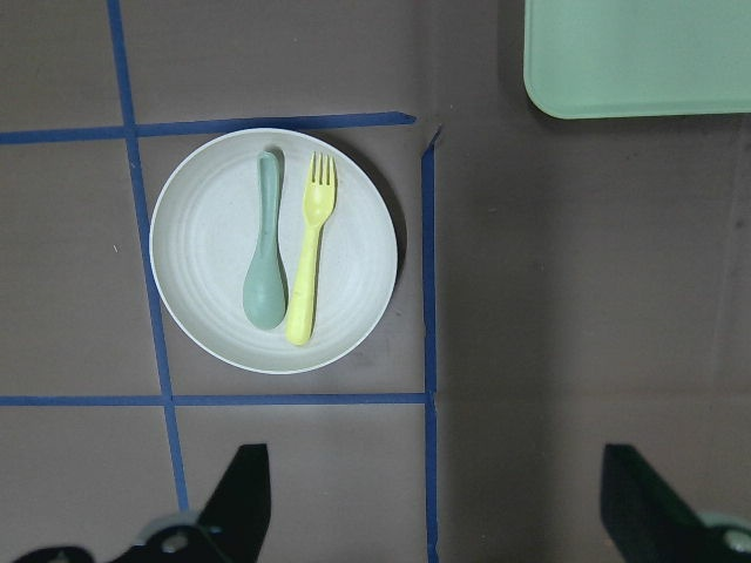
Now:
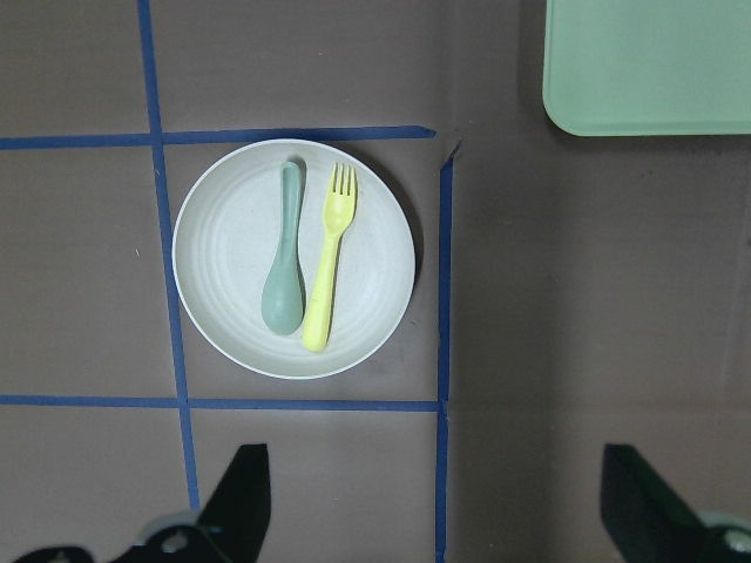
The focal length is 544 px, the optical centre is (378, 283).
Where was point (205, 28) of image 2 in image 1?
[176, 16]
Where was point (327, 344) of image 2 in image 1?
[312, 337]
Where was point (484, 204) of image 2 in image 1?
[467, 191]
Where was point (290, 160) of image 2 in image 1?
[267, 150]
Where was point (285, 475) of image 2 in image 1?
[273, 471]
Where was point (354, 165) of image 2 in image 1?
[333, 154]
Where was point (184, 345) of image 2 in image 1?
[166, 342]
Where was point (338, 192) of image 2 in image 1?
[317, 182]
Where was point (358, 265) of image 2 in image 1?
[340, 256]
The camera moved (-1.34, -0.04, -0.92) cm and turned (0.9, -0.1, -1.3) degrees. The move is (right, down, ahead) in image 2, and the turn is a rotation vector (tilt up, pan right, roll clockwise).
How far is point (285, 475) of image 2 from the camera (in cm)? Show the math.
Match in image 1: (273, 471)
Lens distortion: small
Corrected for the turn = (273, 471) rotated by (-0.9, 0.1, 1.3) degrees = (269, 478)
Parallax in x = 269 − 285 = -16 px
Pixels from centre = 269 − 378 = -109 px
Depth = (focal length × move right − pixels from centre × move ahead) ÷ parallax = (544 × (-1.34) − (-109) × (-0.92)) ÷ (-16) = (-728.96 − 100.28) ÷ (-16) = -829.24 ÷ (-16) = 51.8 cm
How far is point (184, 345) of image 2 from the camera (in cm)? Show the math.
Match in image 1: (166, 342)
Lens distortion: small
Corrected for the turn = (166, 342) rotated by (-0.9, 0.1, 1.3) degrees = (165, 346)
Parallax in x = 165 − 184 = -19 px
Pixels from centre = 165 − 378 = -213 px
Depth = (focal length × move right − pixels from centre × move ahead) ÷ parallax = (544 × (-1.34) − (-213) × (-0.92)) ÷ (-19) = (-728.96 − 195.96) ÷ (-19) = -924.92 ÷ (-19) = 48.7 cm
